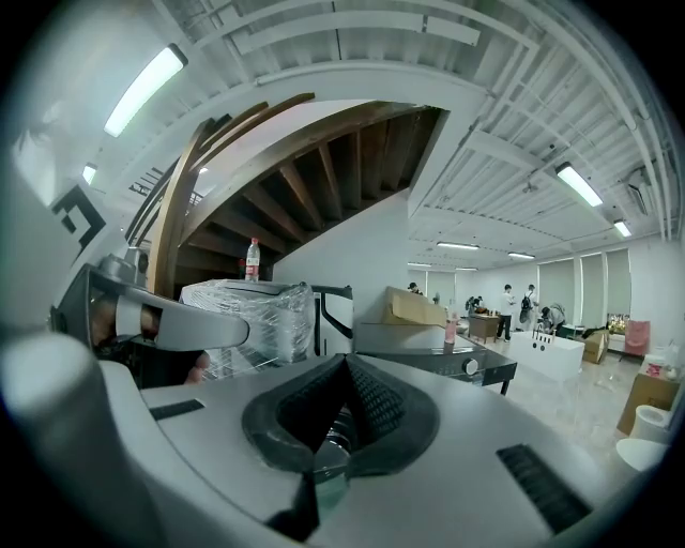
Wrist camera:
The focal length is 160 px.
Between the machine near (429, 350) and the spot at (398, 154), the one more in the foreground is the machine near (429, 350).
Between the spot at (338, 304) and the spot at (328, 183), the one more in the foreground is the spot at (328, 183).
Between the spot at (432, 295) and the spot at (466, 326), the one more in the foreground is the spot at (466, 326).
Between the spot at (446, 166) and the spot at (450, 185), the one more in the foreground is the spot at (446, 166).
